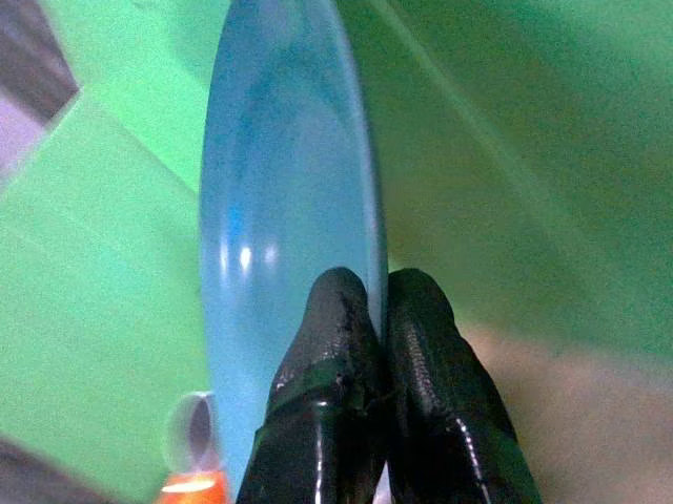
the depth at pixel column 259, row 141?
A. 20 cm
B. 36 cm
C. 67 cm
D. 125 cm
A
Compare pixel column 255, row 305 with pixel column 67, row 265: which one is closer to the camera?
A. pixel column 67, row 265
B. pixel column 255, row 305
B
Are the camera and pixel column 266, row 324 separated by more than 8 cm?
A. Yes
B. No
A
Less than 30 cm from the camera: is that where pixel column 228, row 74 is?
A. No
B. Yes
B
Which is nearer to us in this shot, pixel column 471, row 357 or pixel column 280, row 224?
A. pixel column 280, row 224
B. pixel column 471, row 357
B
